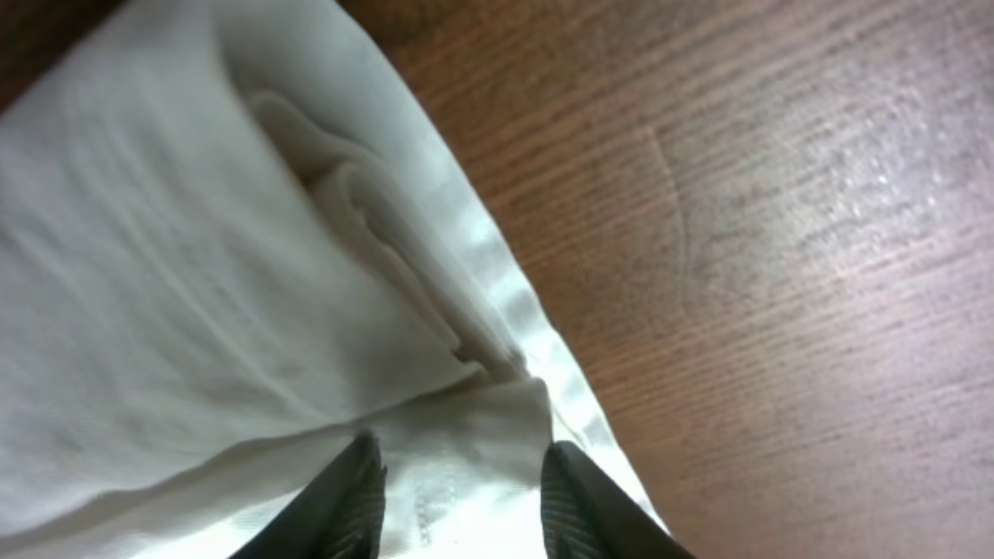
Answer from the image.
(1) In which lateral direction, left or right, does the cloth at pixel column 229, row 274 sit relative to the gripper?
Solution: Left.
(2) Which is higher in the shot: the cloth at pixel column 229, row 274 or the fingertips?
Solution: The cloth at pixel column 229, row 274.
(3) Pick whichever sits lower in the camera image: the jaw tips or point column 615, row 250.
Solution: The jaw tips.
